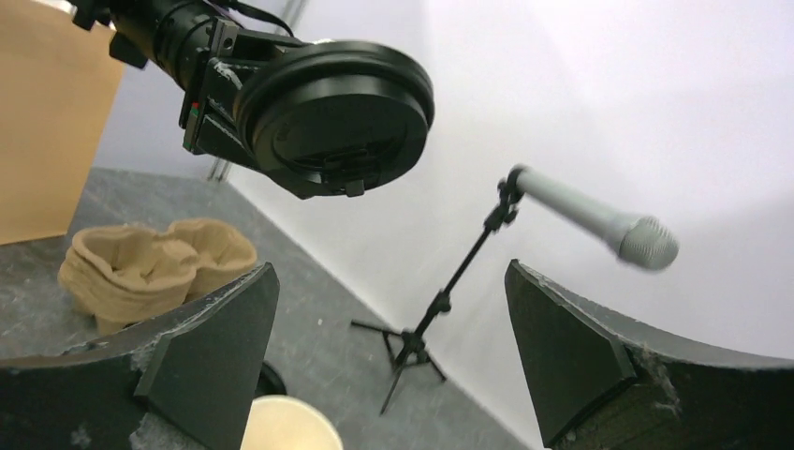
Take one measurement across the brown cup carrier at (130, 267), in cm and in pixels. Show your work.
Actual size ≈ 21.3 cm
Edges: (68, 291), (236, 229)
Size in the image = √((236 - 68)² + (291 - 229)²) = 179 px
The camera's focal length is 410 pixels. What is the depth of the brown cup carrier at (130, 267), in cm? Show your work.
Distance = focal length · actual size / size in the image = 410 · 21.3 / 179 = 48.8 cm
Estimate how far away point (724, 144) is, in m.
0.58
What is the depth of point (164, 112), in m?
0.83
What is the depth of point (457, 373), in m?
0.73
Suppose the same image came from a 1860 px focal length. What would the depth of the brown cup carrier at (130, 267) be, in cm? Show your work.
Distance = focal length · actual size / size in the image = 1860 · 21.3 / 179 = 221.3 cm
